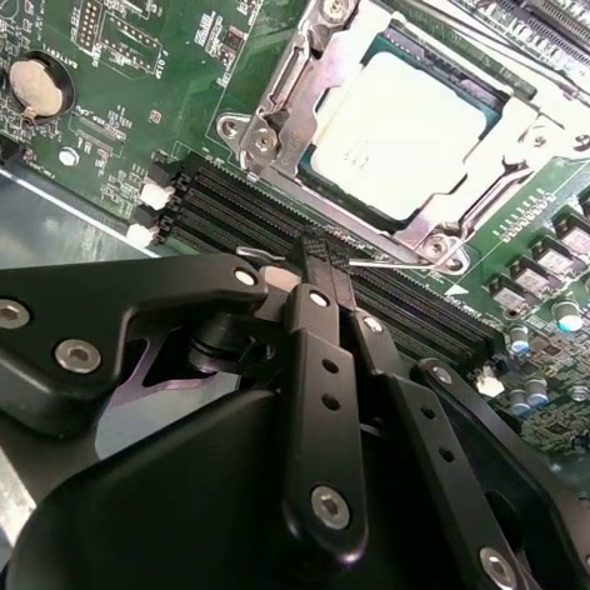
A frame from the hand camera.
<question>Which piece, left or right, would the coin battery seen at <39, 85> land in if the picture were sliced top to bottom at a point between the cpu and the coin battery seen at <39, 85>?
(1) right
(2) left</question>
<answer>2</answer>
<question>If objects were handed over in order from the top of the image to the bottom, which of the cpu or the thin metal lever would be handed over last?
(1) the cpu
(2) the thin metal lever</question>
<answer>2</answer>
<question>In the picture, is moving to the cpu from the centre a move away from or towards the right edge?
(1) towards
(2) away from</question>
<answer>1</answer>
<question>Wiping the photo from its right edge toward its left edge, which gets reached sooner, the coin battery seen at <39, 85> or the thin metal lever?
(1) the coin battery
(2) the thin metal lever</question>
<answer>2</answer>
